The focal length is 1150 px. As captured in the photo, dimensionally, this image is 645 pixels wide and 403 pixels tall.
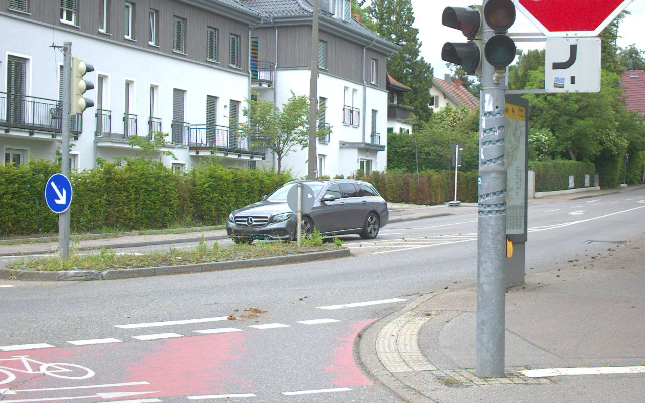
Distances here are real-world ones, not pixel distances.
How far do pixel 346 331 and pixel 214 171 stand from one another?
97.7 feet

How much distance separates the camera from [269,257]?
19953 mm

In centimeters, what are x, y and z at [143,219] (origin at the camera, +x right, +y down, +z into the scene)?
(-512, 62, 3334)

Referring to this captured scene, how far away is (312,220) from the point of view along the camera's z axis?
83.7 ft

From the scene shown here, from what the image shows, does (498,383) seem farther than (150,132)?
No

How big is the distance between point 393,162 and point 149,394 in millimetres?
61495

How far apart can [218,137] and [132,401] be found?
43242 millimetres

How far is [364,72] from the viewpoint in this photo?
214ft

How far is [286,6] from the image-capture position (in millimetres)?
60251

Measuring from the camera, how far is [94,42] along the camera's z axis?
41849 millimetres

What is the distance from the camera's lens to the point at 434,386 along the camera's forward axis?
28.9 feet

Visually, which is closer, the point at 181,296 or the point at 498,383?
the point at 498,383

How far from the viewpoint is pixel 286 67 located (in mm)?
59730

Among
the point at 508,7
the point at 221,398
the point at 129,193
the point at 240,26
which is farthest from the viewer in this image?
the point at 240,26

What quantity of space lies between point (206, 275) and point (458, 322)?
6.56 m

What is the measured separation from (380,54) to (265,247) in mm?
47033

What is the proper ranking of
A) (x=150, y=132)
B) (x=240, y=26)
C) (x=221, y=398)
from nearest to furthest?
(x=221, y=398), (x=150, y=132), (x=240, y=26)

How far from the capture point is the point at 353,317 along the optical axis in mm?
12972

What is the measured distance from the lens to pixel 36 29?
38774mm

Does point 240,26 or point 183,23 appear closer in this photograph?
point 183,23

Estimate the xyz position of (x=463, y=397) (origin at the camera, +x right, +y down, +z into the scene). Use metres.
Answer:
(1.04, 1.44, 8.35)

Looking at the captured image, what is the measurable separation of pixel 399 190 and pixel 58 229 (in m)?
28.5

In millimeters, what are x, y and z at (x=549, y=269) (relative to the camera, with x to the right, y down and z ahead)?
(4010, 1244, 20138)
